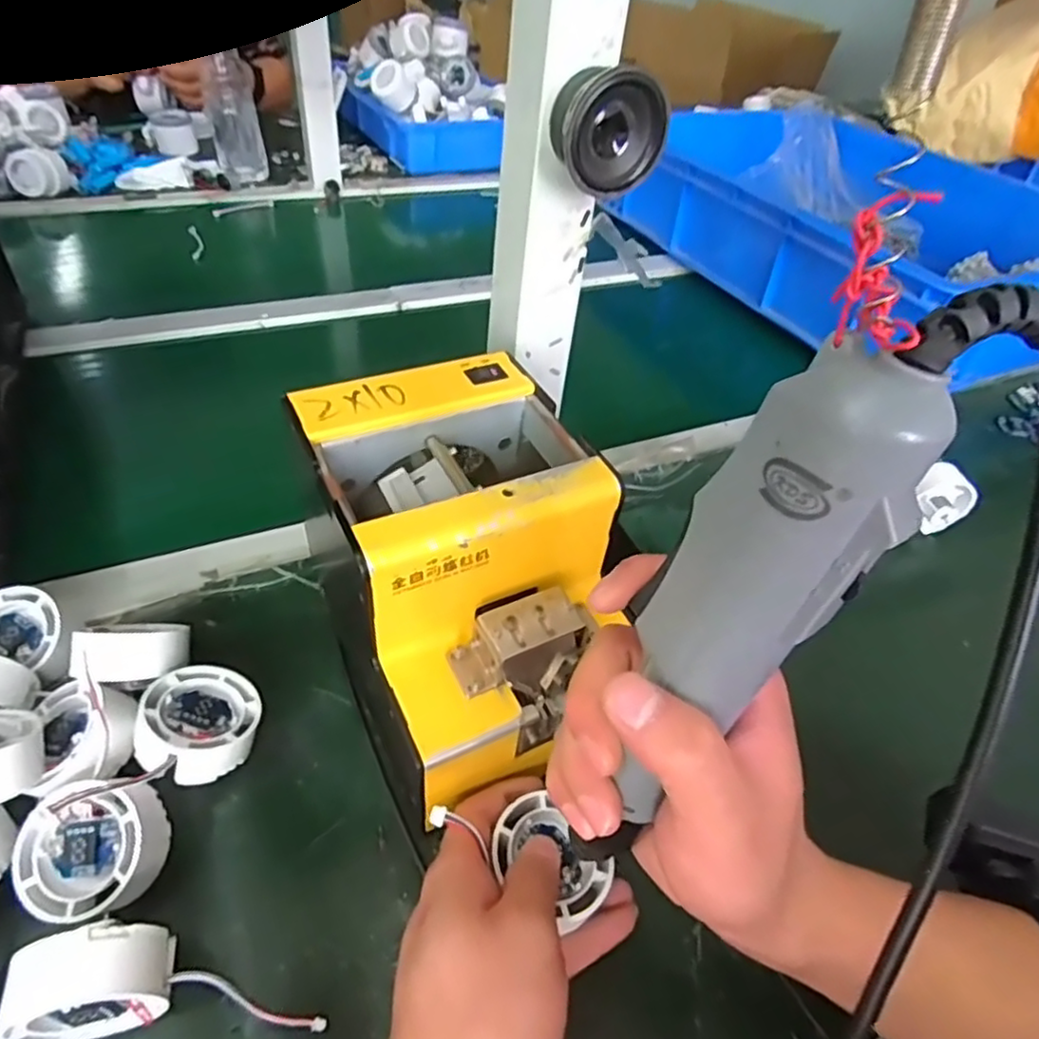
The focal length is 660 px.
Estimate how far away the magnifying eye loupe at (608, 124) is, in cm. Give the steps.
Edge pixels: (608, 67), (608, 198)
Actual size ≈ 6.2 cm
Apparent size = 198 − 67 = 131 px
Distance = focal length × actual size / apparent size = 660 × 6.2 / 131 = 31.2 cm
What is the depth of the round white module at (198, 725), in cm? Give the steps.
Edge pixels: (134, 726), (258, 725)
Actual size ≈ 6.2 cm
Apparent size = √((258 − 134)² + (726 − 725)²) = 124 px
Distance = focal length × actual size / apparent size = 660 × 6.2 / 124 = 33.0 cm
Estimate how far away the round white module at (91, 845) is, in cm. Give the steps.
Edge pixels: (12, 853), (168, 853)
Actual size ≈ 6.8 cm
Apparent size = 168 − 12 = 156 px
Distance = focal length × actual size / apparent size = 660 × 6.8 / 156 = 28.8 cm
